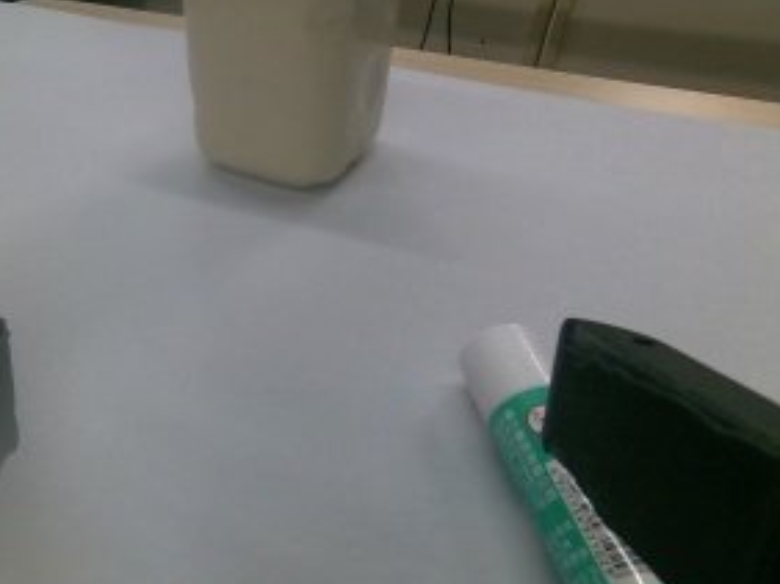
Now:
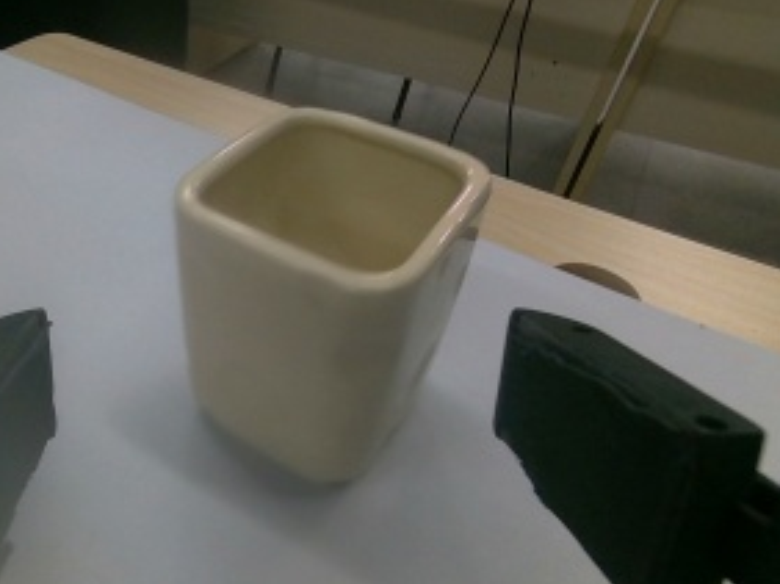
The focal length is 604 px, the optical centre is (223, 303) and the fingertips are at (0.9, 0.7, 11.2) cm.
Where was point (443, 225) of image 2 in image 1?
out of view
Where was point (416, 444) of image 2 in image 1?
[379, 174]
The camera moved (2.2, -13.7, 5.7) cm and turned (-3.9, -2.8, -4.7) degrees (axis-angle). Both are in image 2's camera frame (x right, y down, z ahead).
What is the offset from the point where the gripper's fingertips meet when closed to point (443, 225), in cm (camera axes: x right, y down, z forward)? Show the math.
In image 1: out of view, so can't triangulate
Depth: about 17.4 cm
Right of the camera = (x - centre x) * depth / focal length = (443 - 223) * 17.4 / 604 = 6.3 cm
Down from the camera = (y - centre y) * depth / focal length = (225 - 303) * 17.4 / 604 = -2.2 cm
Offset = (right, down, depth) - fingertips = (6.3, -2.2, 17.4) - (0.9, 0.7, 11.2) = (5.4, -2.9, 6.2) cm
Between the fingers? no
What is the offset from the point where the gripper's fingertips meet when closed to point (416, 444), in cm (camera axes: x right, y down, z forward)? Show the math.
In image 1: (379, 174)
Lens distortion: small
Without the rotation = (379, 174) rotated by (3.9, 2.8, 4.7) degrees = (426, 143)
Shift in y = 143 - 444 = -301 px
Pixels from centre = 143 - 303 = -160 px
Depth = (focal length * move down - pixels from centre * move ahead) / shift = (604 * (-13.7) - (-160) * 5.7) / (-301) = (-8274.8 - (-912)) / (-301) = -7362.8 / (-301) = 24.5 cm
Right of the camera = (x - centre x) * depth / focal length = (416 - 223) * 24.5 / 604 = 7.8 cm
Down from the camera = (y - centre y) * depth / focal length = (444 - 303) * 24.5 / 604 = 5.7 cm
Offset = (right, down, depth) - fingertips = (7.8, 5.7, 24.5) - (0.9, 0.7, 11.2) = (6.9, 5.0, 13.3) cm
Between the fingers? no
